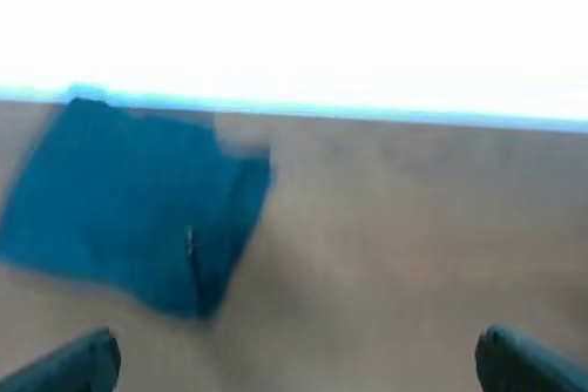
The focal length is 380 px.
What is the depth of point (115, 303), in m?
0.433
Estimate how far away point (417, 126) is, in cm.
71.6
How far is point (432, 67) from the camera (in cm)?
63.8
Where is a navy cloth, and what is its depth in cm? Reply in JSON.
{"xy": [130, 213], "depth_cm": 45.0}
